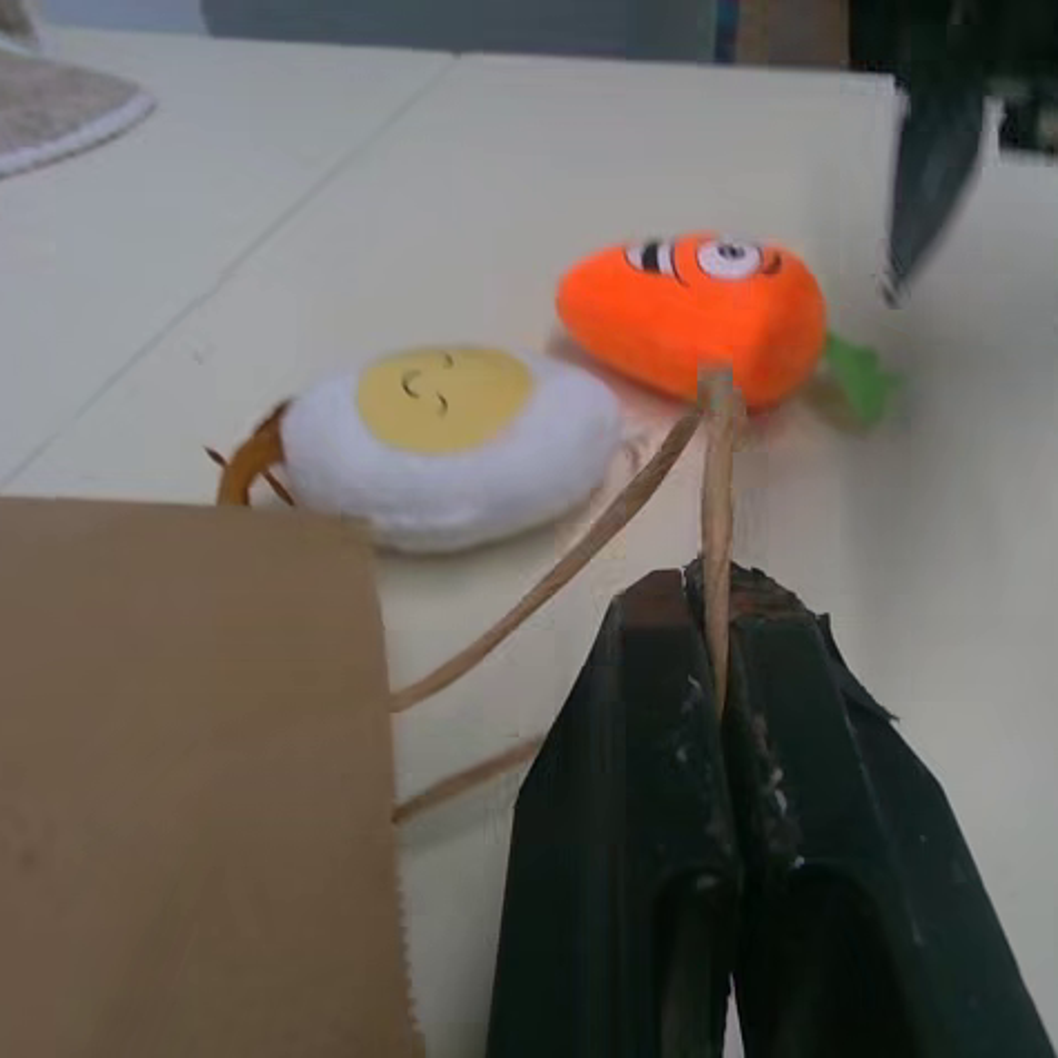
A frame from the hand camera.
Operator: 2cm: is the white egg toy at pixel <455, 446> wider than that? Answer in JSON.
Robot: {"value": true}
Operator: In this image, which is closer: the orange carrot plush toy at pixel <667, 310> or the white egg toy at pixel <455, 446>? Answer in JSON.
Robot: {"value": "white egg toy"}
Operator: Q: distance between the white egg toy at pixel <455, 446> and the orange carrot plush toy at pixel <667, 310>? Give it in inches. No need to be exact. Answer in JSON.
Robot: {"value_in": 3}
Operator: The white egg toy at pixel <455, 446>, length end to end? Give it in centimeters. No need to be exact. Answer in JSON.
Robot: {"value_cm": 10}
